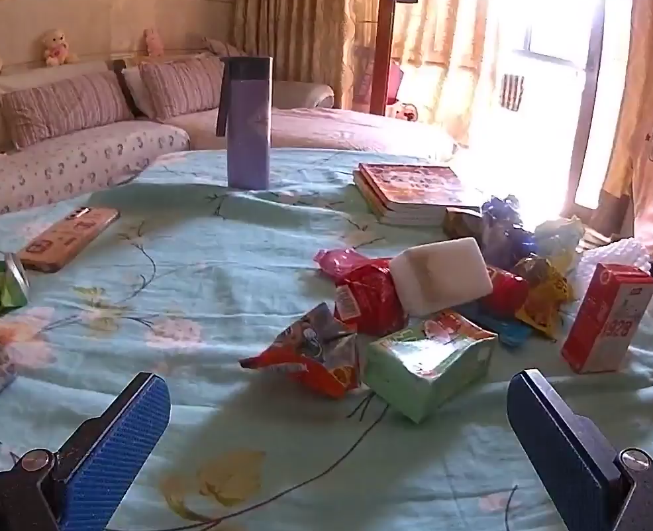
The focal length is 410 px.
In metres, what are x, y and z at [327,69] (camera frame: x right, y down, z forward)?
(0.002, -1.280, 2.473)

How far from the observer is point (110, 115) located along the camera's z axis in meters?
1.819

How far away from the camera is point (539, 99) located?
3042 mm

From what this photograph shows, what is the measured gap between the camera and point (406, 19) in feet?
11.089

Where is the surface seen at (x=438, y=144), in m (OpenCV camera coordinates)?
(0.569, -0.615, 1.964)

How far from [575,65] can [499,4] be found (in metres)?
0.868

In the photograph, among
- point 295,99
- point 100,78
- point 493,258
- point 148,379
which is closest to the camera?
point 148,379

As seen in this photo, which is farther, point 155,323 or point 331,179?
point 331,179

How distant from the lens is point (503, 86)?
3171 millimetres

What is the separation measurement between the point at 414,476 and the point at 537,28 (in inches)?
151.78

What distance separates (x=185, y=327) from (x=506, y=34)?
383.1 cm

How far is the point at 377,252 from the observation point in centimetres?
44.4

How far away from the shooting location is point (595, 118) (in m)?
1.866

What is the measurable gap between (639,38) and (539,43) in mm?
1685

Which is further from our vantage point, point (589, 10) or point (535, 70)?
point (535, 70)

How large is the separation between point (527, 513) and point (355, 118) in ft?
6.767

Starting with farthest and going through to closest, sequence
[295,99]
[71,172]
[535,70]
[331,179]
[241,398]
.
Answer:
[535,70]
[295,99]
[71,172]
[331,179]
[241,398]

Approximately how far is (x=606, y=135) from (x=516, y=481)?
2.361 m

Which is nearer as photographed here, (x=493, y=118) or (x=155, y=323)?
(x=155, y=323)

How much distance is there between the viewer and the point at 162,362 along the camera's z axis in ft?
0.874

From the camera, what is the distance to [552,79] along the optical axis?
2910mm

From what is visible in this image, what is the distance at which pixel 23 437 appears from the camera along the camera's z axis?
18.4 cm

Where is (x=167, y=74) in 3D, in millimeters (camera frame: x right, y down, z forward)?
(-876, -1039, 1950)
